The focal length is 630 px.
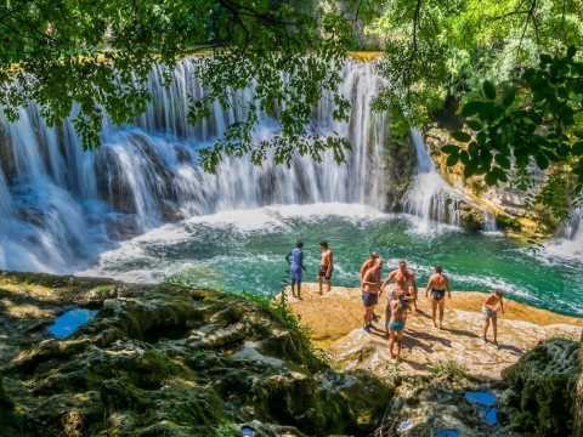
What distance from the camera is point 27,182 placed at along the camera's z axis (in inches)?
668

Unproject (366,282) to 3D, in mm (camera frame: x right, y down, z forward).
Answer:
(1341, 1148, 11402)

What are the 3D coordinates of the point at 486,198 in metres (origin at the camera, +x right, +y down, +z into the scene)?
(6.63, -0.68, 21.71)

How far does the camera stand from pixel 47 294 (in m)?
6.33

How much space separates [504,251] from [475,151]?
17626 millimetres

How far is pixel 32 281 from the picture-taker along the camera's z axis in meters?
6.65

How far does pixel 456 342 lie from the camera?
11.5 metres

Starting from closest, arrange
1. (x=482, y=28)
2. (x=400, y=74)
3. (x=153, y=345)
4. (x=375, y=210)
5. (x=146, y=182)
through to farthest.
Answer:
1. (x=153, y=345)
2. (x=400, y=74)
3. (x=482, y=28)
4. (x=146, y=182)
5. (x=375, y=210)

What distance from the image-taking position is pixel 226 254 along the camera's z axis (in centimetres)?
1745

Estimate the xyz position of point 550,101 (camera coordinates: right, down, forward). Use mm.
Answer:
(1110, -502, 2739)

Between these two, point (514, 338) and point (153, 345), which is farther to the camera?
point (514, 338)

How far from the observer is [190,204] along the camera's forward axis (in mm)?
20496

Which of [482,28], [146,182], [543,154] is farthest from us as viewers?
[146,182]

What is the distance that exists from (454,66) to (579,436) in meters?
15.3

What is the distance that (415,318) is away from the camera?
41.1ft

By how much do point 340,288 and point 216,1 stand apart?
10.3 meters

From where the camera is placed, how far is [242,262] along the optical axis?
16.9 meters

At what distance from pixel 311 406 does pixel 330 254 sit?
8.33 meters

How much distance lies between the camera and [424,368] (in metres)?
10.3

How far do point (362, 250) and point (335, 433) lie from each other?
533 inches

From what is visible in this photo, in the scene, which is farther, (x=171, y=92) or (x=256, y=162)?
(x=171, y=92)

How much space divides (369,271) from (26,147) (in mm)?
10731

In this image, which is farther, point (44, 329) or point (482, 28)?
point (482, 28)
